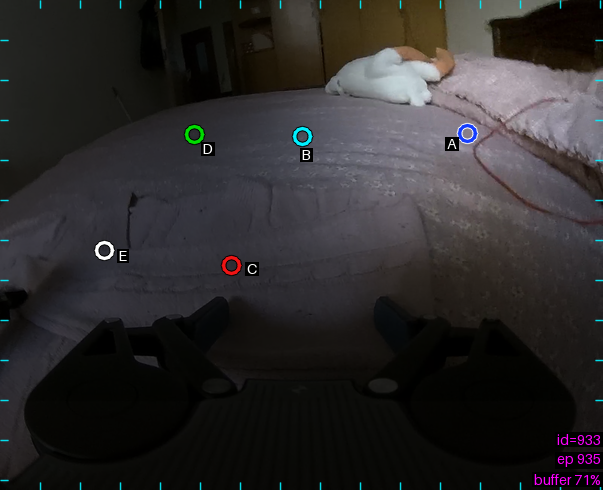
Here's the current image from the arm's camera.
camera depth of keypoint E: 23.1 centimeters
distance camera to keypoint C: 20.3 centimeters
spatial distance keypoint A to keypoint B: 33.5 centimeters
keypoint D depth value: 59.9 centimeters
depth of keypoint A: 47.3 centimeters
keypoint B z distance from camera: 47.5 centimeters
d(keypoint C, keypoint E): 14.5 centimeters
